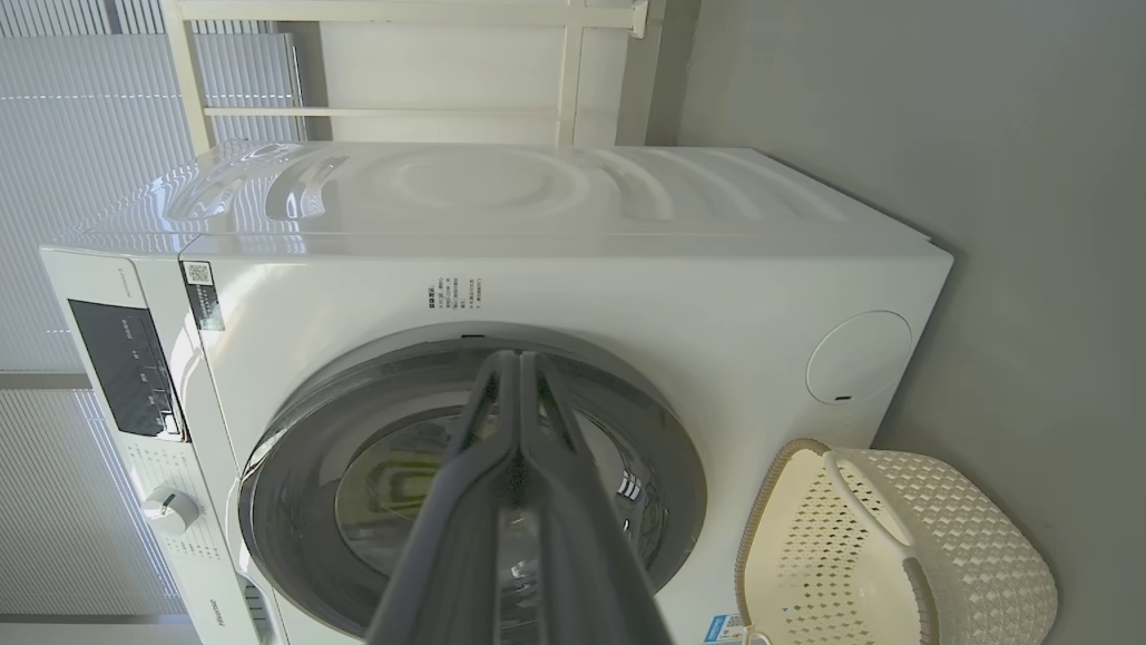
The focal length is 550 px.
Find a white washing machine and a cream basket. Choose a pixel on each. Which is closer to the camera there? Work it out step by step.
White washing machine: pixel (569, 213), depth ≈ 53.4 cm
Cream basket: pixel (970, 558), depth ≈ 38.9 cm
Compare the depths: 38.9 < 53.4
Closer: cream basket
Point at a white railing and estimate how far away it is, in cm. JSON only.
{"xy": [391, 12], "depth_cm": 99.7}
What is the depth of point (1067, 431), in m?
0.382
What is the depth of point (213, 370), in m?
0.476
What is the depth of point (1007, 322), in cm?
43.0
